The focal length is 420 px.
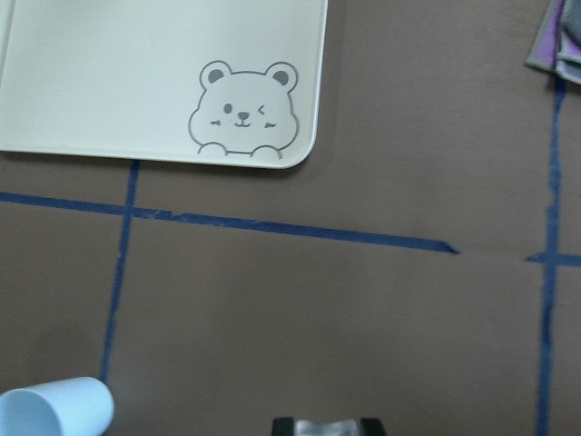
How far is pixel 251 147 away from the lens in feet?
1.36

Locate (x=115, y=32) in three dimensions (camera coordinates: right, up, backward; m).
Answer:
(-0.191, 0.201, -0.456)

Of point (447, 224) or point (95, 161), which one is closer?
point (447, 224)

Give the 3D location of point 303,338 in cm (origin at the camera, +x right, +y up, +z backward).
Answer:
(1.1, -11.2, -38.5)

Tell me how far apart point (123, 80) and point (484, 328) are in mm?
430

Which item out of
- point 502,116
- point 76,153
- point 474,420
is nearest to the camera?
point 474,420

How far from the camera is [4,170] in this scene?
460mm

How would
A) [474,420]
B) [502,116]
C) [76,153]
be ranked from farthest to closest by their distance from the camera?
[76,153] → [502,116] → [474,420]

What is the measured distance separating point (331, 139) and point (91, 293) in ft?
0.94

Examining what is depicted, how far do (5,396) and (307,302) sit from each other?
0.856 ft

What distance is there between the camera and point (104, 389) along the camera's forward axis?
0.40 meters

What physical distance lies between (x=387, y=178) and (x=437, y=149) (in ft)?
0.17

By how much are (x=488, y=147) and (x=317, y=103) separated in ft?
0.53

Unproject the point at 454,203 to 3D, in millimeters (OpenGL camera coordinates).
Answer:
(146, 12, -377)

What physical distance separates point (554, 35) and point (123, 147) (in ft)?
1.40

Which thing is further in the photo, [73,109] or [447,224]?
[73,109]

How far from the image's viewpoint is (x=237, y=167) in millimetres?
415

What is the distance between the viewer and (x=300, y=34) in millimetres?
419

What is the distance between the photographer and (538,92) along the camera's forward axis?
1.232ft

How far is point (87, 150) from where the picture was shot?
1.445 ft

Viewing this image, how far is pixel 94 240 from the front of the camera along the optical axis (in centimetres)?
43.2

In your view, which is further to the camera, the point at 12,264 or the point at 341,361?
the point at 12,264

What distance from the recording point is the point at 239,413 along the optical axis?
0.39 meters
